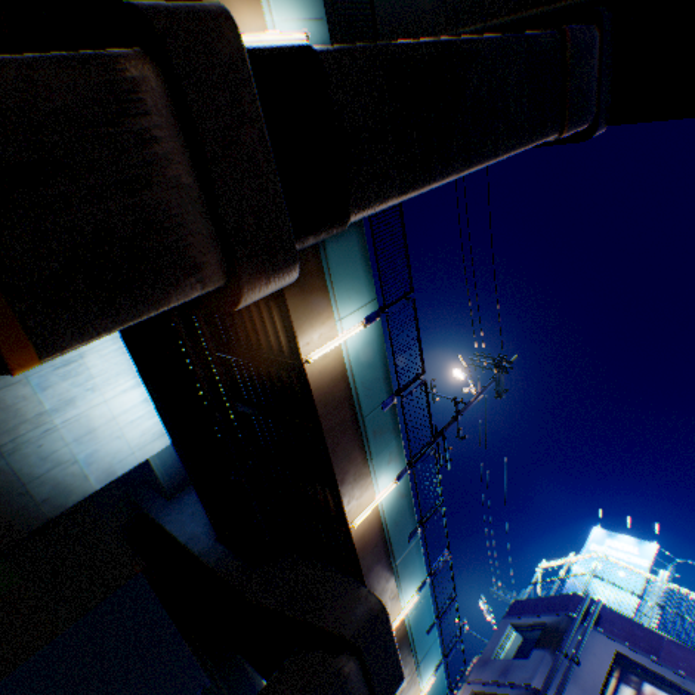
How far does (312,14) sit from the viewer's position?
8803 mm

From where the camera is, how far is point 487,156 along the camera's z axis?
12.7m

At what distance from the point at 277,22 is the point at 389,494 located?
11.3m

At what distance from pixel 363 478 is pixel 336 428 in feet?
6.65

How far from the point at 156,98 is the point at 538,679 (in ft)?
60.8

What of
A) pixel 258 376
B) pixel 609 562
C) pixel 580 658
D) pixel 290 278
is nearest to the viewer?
pixel 290 278

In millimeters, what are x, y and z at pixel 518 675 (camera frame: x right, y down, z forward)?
(5875, 11221, 15487)

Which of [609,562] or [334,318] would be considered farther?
[609,562]

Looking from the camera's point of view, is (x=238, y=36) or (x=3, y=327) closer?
(x=3, y=327)

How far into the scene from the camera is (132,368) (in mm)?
16738

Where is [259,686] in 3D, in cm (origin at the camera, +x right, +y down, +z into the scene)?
(-481, 1900, 2651)

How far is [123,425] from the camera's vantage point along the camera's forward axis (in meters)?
16.9

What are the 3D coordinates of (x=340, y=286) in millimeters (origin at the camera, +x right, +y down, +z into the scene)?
(-104, -1344, 10573)

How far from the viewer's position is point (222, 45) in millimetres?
6936

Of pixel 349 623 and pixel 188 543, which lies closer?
pixel 349 623

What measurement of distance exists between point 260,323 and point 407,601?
10717 mm

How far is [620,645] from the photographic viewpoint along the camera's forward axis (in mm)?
14994

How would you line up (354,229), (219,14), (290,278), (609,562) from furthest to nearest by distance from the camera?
(609,562) → (354,229) → (290,278) → (219,14)

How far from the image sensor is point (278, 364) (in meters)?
11.0

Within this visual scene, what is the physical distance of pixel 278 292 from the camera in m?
9.68

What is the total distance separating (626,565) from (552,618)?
3764 millimetres

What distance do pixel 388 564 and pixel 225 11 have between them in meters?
13.8

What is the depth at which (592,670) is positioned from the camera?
14561 millimetres
